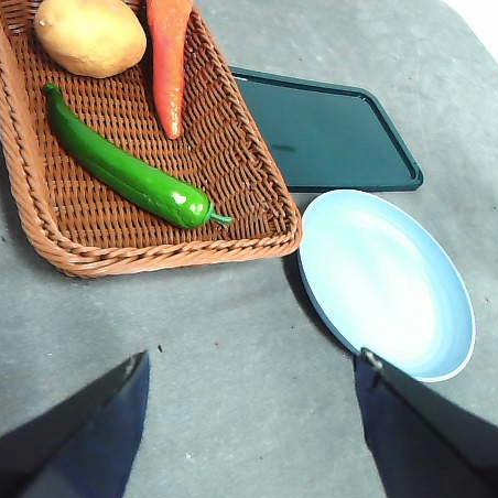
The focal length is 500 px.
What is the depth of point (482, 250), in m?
0.606
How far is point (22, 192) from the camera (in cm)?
27.2
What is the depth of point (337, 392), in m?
0.385
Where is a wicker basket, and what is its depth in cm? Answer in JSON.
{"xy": [257, 210], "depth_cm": 39.0}
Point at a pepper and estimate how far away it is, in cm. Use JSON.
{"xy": [127, 172], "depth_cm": 35.0}
